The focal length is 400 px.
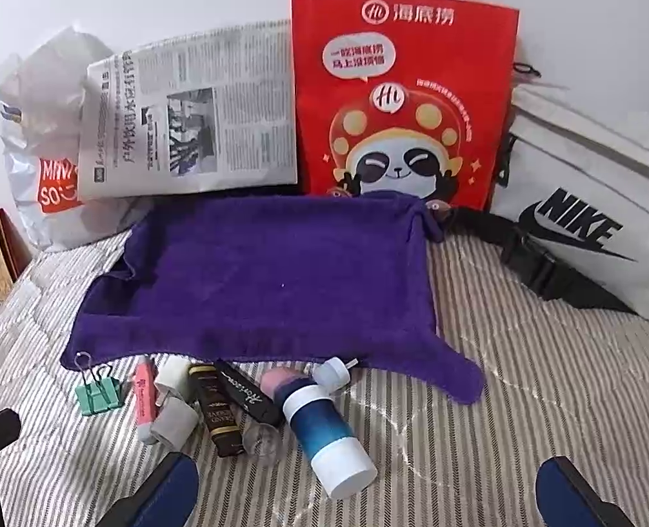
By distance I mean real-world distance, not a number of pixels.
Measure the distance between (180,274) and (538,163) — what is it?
407mm

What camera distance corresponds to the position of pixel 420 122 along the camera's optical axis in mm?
404

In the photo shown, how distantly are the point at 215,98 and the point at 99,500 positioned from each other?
0.411 meters

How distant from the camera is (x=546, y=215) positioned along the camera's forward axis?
387 millimetres

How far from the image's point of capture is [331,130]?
43.0cm

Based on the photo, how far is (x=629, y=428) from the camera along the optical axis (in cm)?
23.6

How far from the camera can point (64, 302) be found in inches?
16.45

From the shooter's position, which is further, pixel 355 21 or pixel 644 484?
pixel 355 21

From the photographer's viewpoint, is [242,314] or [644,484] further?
[242,314]

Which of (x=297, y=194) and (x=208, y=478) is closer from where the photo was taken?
(x=208, y=478)

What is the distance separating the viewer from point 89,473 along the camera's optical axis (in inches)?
9.70

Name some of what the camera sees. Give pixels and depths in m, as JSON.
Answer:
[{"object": "green binder clip", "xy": [100, 398], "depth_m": 0.293}, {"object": "red panda paper bag", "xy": [402, 105], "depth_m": 0.399}, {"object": "pink highlighter", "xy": [144, 398], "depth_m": 0.289}, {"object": "small grey roll", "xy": [174, 421], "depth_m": 0.257}, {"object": "purple towel", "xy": [269, 279], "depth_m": 0.401}, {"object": "white Nike waist bag", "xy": [624, 215], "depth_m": 0.311}]

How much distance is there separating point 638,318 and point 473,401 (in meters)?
0.247

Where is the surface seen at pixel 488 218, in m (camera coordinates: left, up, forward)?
(-0.189, 0.059, 0.437)

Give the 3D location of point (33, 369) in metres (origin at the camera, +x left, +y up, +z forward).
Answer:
(0.323, -0.093, 0.338)

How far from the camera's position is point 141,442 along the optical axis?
26.7 centimetres

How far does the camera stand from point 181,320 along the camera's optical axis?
1.052 feet

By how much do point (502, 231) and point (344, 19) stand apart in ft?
0.961
